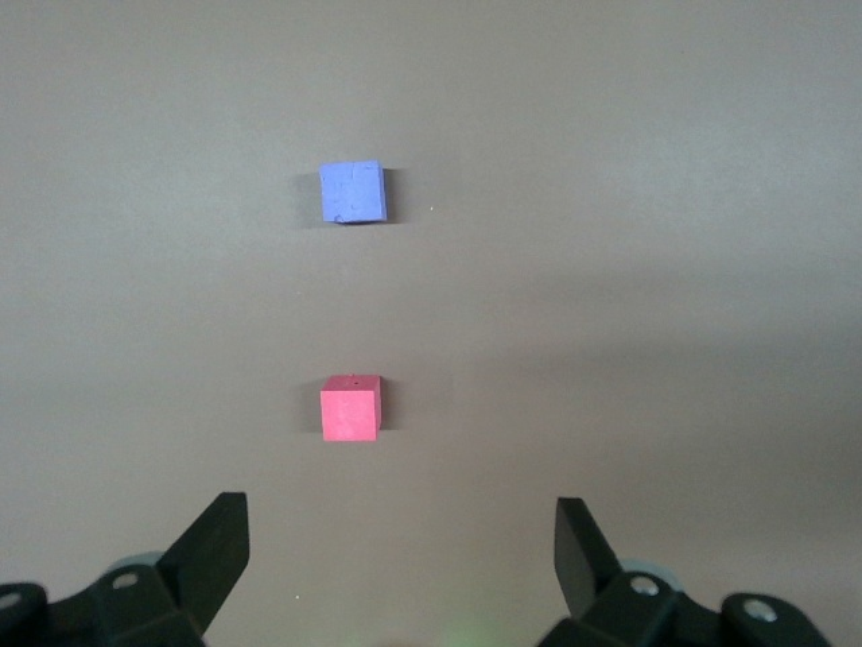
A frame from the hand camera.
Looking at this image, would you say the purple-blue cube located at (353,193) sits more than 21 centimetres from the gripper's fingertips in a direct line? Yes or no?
Yes.
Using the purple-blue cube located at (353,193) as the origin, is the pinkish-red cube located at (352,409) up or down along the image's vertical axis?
down
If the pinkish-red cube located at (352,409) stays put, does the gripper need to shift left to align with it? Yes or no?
Yes.
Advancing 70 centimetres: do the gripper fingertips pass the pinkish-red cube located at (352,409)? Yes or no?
Yes.
